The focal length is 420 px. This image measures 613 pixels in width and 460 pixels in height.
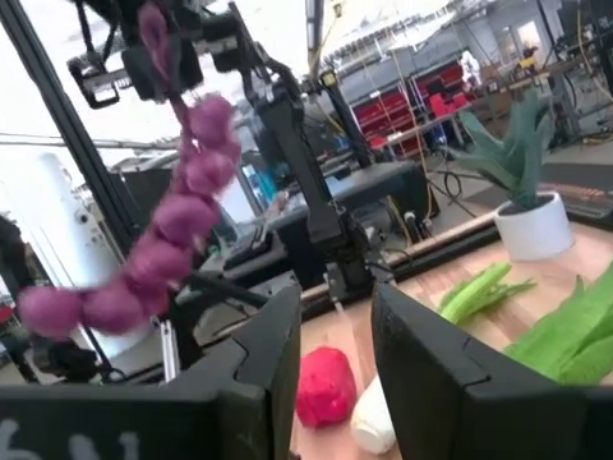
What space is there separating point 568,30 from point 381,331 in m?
5.97

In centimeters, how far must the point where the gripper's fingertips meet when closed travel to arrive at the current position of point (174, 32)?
42.2

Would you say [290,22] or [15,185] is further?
[290,22]

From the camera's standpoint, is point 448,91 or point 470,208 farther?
point 448,91

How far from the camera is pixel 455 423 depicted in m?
0.06

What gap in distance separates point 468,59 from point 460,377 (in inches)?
230.31

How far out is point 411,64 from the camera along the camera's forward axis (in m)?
5.11

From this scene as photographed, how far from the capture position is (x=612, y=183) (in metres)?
3.27

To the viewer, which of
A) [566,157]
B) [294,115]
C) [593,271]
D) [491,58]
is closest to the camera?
[593,271]

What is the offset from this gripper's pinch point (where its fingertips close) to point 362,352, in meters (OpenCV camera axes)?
(0.071, 0.157, 0.482)

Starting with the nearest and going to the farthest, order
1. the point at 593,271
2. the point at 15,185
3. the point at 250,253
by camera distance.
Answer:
the point at 593,271 → the point at 250,253 → the point at 15,185

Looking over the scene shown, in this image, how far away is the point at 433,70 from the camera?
5151mm

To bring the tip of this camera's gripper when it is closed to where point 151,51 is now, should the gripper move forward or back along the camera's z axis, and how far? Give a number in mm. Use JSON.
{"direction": "forward", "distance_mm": 306}

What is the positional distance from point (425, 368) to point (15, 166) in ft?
15.75

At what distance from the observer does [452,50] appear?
16.770 feet

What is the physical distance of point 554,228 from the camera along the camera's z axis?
61.4 centimetres

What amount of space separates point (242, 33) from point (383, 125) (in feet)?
16.50

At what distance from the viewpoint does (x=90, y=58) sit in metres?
0.44

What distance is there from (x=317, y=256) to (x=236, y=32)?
2.667 ft

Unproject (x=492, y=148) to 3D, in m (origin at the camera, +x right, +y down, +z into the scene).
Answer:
(0.282, -0.123, 0.627)

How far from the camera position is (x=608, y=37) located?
4.49m

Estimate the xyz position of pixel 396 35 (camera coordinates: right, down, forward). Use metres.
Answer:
(1.097, -2.382, 5.016)

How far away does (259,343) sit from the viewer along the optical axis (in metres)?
0.07

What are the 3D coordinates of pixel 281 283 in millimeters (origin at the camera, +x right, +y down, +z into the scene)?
(-75, 157, 1213)

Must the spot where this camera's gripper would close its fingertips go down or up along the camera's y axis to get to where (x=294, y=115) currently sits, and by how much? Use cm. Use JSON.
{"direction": "up", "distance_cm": 22.0}

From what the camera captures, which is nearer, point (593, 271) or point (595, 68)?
point (593, 271)

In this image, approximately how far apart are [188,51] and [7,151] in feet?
14.23
